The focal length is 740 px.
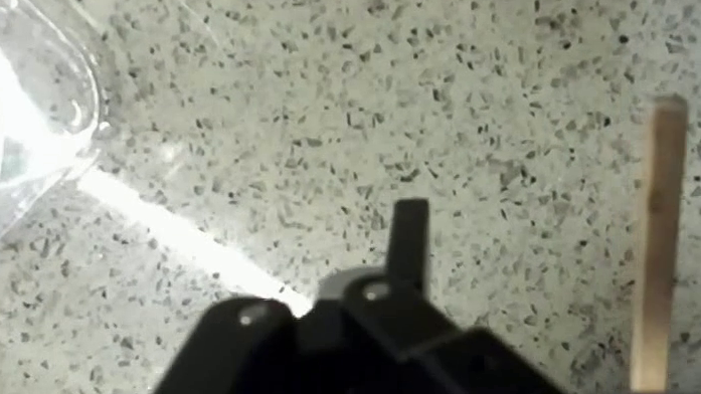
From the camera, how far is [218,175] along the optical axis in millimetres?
254

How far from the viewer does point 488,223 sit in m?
0.239

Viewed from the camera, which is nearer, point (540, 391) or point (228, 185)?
point (540, 391)

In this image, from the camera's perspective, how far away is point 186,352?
0.362 ft

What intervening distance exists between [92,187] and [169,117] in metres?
0.037

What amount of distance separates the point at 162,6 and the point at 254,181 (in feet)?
0.206

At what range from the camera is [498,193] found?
0.776ft

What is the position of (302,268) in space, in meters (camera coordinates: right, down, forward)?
(-0.015, 0.024, 0.255)

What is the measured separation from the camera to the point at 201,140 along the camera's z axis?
252 mm

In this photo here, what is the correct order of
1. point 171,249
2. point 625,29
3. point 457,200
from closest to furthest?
point 625,29
point 457,200
point 171,249

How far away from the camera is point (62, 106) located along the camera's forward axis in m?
0.259

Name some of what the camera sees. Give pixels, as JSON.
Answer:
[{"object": "stick", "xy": [659, 245]}]

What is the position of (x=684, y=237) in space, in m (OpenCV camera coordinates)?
(0.109, 0.014, 0.230)

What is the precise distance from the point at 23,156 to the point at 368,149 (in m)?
0.116

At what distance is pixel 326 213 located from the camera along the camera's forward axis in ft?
0.817

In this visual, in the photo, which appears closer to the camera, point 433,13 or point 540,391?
point 540,391

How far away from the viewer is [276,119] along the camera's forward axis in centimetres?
24.5
